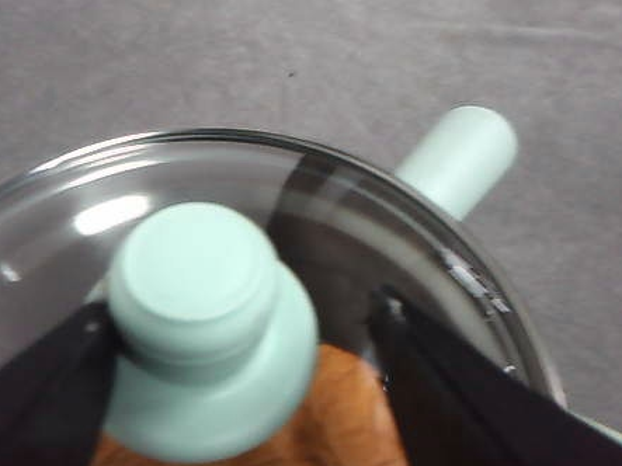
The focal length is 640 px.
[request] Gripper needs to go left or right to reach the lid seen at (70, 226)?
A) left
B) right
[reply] A) left
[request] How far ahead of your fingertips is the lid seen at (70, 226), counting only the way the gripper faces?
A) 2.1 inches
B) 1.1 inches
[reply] A) 2.1 inches
